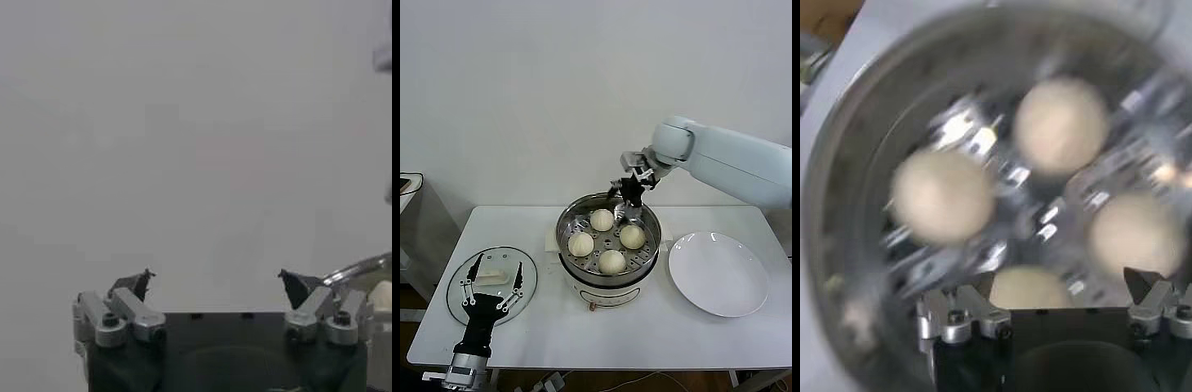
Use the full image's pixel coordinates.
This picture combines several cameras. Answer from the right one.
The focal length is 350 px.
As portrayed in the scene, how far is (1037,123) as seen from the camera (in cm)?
28.6

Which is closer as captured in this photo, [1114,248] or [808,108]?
[1114,248]

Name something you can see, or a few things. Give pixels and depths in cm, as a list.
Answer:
- baozi [943,196]: 26.1 cm
- steamer [836,160]: 24.7 cm

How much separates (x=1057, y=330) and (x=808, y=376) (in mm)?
376

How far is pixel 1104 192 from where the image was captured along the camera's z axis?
0.298 metres

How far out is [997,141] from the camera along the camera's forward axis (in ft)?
1.019

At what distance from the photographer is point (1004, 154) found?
310 mm

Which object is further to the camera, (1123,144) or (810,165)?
(1123,144)

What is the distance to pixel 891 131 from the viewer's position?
0.294m

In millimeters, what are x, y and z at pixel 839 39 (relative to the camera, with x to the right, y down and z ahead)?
(-514, -522, 1267)

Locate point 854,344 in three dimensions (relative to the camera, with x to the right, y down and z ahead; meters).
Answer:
(-0.087, 0.093, 0.234)

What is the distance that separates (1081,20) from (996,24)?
0.216 ft

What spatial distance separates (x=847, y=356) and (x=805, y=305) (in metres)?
0.243

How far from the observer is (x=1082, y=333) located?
14.4 centimetres

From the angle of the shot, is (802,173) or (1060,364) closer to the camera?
(1060,364)

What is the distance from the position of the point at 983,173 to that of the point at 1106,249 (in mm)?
116

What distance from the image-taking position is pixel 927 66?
0.904 ft

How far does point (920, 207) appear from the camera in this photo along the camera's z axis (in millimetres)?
264
